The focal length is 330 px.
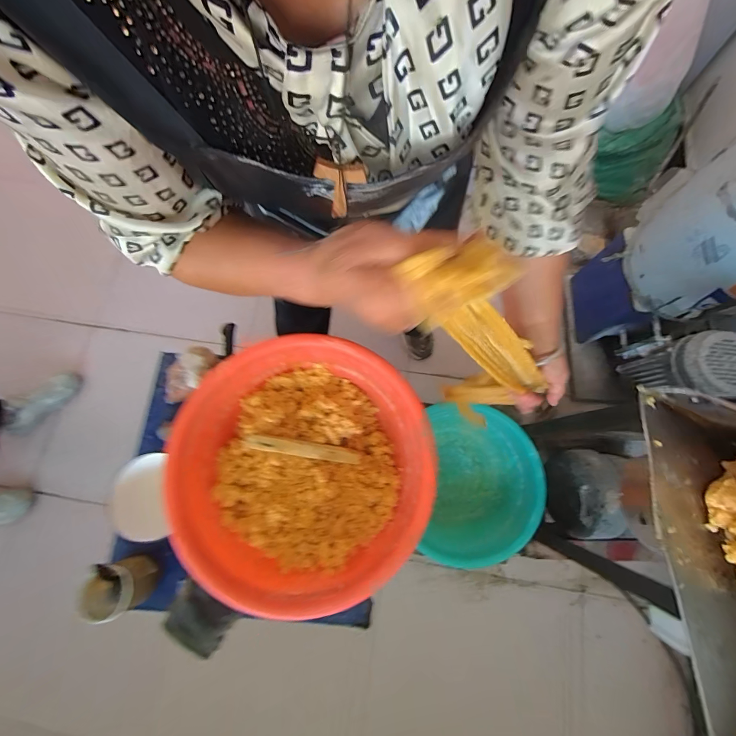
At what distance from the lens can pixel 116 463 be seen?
1.324m

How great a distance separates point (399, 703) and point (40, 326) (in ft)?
6.304

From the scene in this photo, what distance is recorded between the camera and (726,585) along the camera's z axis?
6.22 inches

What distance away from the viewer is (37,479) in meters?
1.139

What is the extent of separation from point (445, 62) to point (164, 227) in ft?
0.759

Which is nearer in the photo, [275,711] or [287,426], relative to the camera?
[287,426]

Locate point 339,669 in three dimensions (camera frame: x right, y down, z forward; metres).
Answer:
(-0.086, 0.920, 1.008)

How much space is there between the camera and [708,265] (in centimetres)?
72.3

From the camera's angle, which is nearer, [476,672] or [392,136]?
[392,136]

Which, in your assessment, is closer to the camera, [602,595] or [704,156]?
[602,595]

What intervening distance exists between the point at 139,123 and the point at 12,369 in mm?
1516

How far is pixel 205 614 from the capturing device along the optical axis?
618mm

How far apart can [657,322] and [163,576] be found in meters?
1.358

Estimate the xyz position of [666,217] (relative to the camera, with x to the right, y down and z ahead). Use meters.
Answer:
(0.732, -0.368, 0.810)

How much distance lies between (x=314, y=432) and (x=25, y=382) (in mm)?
1229

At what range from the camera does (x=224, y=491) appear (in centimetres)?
56.3

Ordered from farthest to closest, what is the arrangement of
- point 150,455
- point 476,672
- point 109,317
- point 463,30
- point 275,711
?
point 109,317 → point 476,672 → point 275,711 → point 150,455 → point 463,30

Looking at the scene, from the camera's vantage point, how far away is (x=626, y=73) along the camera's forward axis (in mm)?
224

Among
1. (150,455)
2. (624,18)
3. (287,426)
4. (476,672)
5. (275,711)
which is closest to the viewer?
(624,18)

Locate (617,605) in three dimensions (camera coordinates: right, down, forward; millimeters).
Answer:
(781, 743, 1036)

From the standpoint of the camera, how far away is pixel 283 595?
501 millimetres

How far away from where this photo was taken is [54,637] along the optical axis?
131.6 cm

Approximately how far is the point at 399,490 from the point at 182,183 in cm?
54.4
